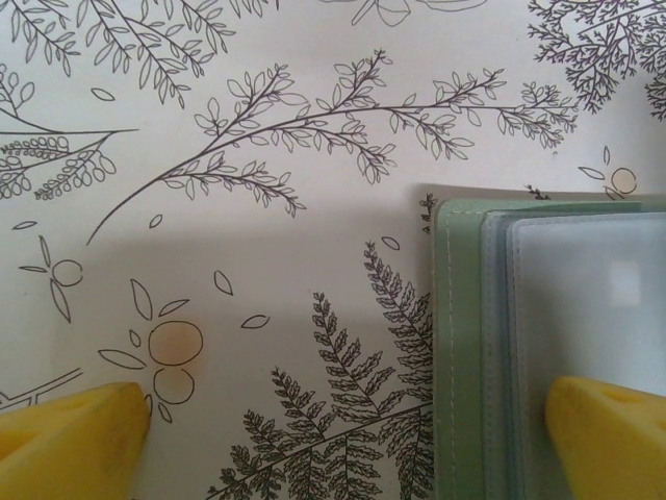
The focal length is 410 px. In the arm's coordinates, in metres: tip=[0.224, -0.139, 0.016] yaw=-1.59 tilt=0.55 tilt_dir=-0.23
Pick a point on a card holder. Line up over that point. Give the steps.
Card holder: at (458, 354)
Where the gripper would land: (340, 391)
Offset right in the image ≈ 0.028 m
Offset up in the image ≈ 0.010 m
Image right, in the arm's axes = (cos(yaw), sin(yaw)) = (cos(-1.59), sin(-1.59)) = (-0.019, -1.000)
Image up, in the arm's axes = (-sin(yaw), cos(yaw)) = (1.000, -0.019)
Move = offset right × image right + offset up × image up = 0.028 × (-0.019, -1.000) + 0.010 × (1.000, -0.019) = (0.009, -0.028) m
New position = tip + move = (0.224, -0.139) + (0.009, -0.028) = (0.233, -0.167) m
Distance to move = √(0.009² + (-0.028)²) = 0.029 m
Lined up before the move (within 0.02 m)? 0.029 ≥ 0.02, so no
